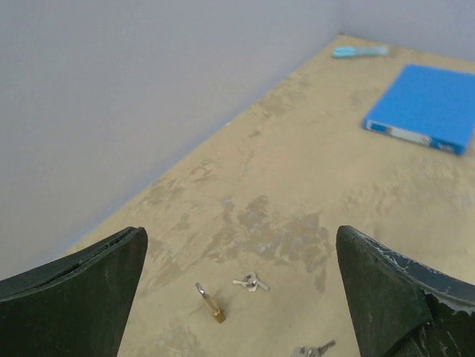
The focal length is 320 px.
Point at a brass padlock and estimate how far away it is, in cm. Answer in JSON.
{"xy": [211, 303], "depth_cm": 36.8}
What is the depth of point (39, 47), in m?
0.36
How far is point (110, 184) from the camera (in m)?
0.51
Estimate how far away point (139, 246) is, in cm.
14.1
